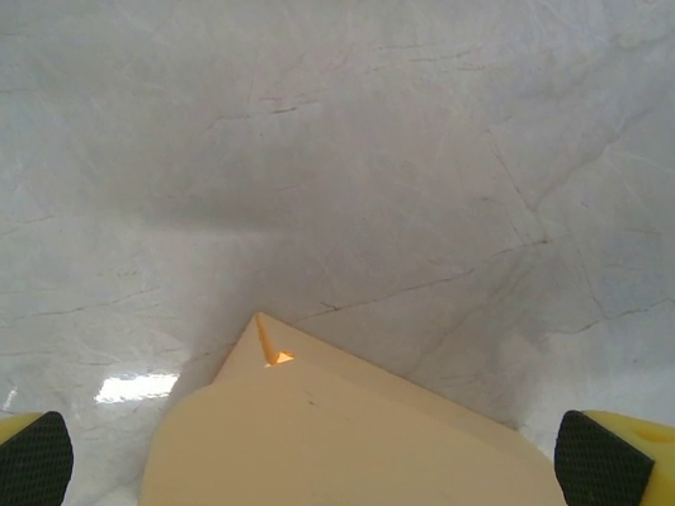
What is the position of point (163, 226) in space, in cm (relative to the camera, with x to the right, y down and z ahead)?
(-6.2, -0.9, 17.3)

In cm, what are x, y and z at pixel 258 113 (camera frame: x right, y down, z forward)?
(-2.8, -4.8, 17.1)

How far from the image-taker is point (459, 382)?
0.232m

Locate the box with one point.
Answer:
(340,464)

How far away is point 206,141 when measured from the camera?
169 mm

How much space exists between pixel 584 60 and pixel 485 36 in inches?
1.77

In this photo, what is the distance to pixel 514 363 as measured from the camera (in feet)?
0.778

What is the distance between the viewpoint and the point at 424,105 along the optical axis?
0.187m

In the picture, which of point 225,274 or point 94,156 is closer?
point 94,156

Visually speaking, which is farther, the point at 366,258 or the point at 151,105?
the point at 366,258

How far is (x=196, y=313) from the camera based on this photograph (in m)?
0.186

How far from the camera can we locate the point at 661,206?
233 mm

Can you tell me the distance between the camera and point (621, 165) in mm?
220

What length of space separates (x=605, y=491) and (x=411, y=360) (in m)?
0.140

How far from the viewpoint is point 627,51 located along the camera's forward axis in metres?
0.204

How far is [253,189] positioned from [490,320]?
0.398ft

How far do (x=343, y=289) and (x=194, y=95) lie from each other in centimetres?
9.2
